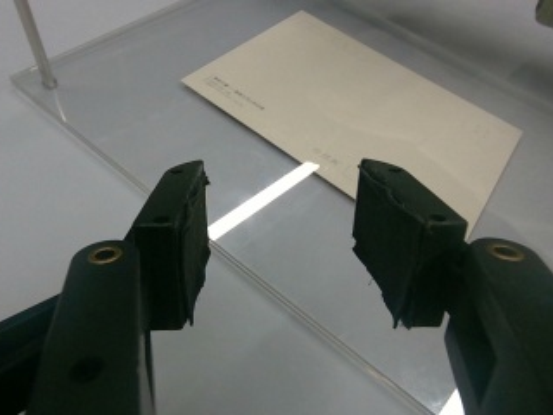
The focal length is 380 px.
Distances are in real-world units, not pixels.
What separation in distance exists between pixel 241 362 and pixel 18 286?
0.092 metres

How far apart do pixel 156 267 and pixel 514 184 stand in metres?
0.228

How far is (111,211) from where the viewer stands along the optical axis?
0.554 feet

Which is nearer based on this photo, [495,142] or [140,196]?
[140,196]

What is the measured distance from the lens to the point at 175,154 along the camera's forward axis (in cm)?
19.7

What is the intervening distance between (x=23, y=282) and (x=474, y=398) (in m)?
0.154

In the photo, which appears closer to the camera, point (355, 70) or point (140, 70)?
point (140, 70)

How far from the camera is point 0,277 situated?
142 millimetres

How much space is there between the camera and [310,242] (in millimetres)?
180

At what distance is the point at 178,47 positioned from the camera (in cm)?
25.4

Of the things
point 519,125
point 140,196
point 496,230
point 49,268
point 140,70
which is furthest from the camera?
point 519,125

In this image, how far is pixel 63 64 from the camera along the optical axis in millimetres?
223

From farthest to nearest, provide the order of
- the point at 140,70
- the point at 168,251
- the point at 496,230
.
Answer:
the point at 140,70
the point at 496,230
the point at 168,251

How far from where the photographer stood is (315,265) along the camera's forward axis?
17.3cm

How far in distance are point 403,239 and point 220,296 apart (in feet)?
0.301

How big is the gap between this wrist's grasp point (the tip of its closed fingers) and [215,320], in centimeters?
6.9

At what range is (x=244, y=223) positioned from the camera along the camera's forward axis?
17.9 centimetres

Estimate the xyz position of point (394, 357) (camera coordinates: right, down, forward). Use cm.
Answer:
(4.8, 6.1, 15.5)

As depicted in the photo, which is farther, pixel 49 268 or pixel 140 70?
pixel 140 70

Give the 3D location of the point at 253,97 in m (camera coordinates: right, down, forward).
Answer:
(-0.015, -0.068, 0.233)

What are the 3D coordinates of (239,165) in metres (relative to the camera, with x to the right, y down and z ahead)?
(-0.020, -0.023, 0.200)

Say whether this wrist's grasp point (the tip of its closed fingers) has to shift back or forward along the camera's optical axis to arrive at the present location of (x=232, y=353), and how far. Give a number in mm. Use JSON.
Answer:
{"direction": "forward", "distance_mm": 35}

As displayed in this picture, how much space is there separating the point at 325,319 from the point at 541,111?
0.245 metres

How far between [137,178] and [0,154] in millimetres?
68

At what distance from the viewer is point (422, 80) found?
28.1 centimetres

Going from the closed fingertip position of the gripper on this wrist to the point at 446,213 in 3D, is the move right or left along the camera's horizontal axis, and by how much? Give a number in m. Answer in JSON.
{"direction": "right", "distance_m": 0.037}

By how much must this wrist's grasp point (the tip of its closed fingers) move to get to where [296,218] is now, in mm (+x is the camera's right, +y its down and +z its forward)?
(10, 10, 78)
